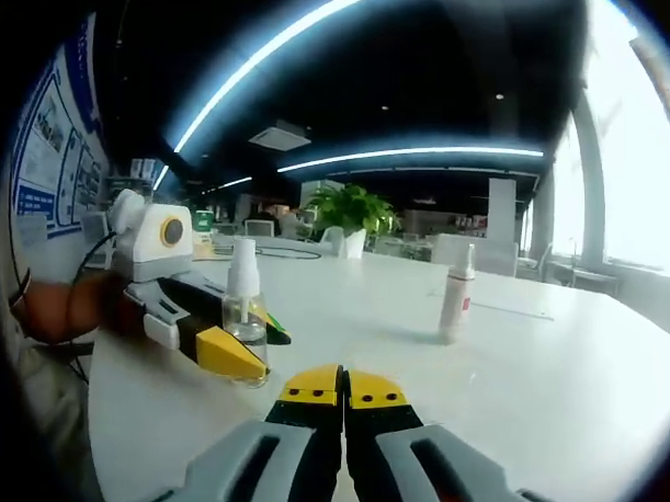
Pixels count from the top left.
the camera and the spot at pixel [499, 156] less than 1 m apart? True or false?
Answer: false
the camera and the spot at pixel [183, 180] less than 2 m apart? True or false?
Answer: false
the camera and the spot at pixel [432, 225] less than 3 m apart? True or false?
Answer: false
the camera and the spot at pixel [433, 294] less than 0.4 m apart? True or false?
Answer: false
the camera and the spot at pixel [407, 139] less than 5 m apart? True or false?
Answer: true
